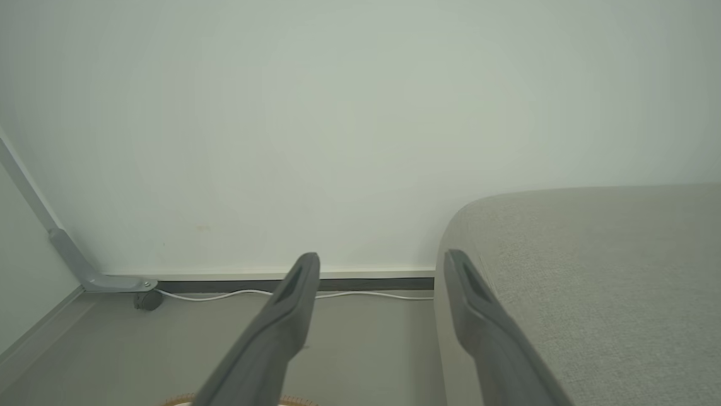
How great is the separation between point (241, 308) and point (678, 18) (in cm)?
107.1

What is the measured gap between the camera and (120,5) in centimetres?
57.7

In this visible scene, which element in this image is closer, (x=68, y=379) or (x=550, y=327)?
(x=550, y=327)

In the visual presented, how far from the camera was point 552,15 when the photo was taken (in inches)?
20.04

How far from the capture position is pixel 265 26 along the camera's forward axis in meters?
0.57

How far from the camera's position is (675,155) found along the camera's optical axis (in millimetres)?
589

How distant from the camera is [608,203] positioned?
41.8 centimetres

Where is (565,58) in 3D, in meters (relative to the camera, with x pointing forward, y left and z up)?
(0.535, -0.353, 0.249)

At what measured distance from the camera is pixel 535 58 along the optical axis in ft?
1.78

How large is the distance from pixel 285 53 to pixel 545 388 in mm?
633

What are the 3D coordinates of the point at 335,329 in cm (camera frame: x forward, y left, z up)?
(72.4, 6.2, -30.2)

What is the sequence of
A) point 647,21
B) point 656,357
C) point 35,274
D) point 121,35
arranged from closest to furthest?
point 656,357
point 647,21
point 121,35
point 35,274

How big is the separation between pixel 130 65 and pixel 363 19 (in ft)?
1.47

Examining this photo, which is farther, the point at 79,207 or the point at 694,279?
the point at 79,207

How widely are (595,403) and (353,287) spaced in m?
0.67

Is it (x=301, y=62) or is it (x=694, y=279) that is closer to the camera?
(x=694, y=279)

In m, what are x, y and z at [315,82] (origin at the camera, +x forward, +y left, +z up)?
(0.605, 0.083, 0.222)

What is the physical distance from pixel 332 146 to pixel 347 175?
7.0 centimetres

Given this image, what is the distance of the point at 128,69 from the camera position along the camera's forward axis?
0.63 meters

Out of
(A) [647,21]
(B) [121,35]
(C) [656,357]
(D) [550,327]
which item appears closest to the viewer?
(C) [656,357]

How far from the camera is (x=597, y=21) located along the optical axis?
1.652ft

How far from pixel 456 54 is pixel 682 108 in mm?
439

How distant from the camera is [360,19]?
547 millimetres
